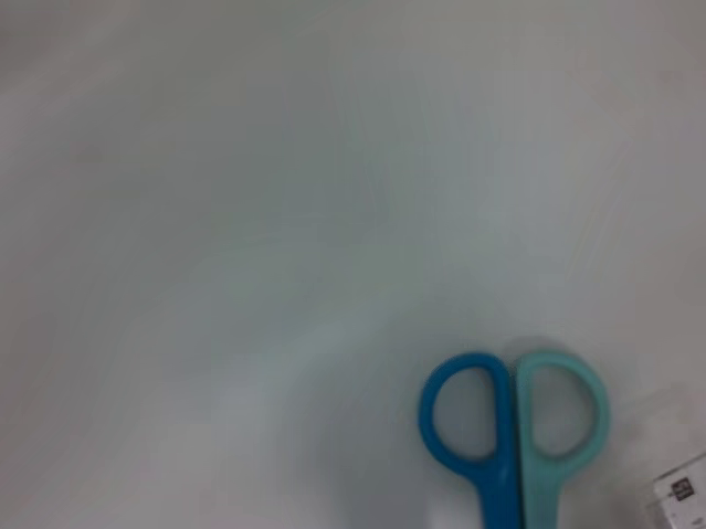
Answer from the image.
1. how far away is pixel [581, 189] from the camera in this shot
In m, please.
Its depth is about 0.199 metres.
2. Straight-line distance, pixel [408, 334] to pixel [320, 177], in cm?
roughly 5.5 centimetres
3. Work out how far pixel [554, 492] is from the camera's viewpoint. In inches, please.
I'd say 7.3 inches.
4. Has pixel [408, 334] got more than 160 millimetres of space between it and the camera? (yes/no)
Yes
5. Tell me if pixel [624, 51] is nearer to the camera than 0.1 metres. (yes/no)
No
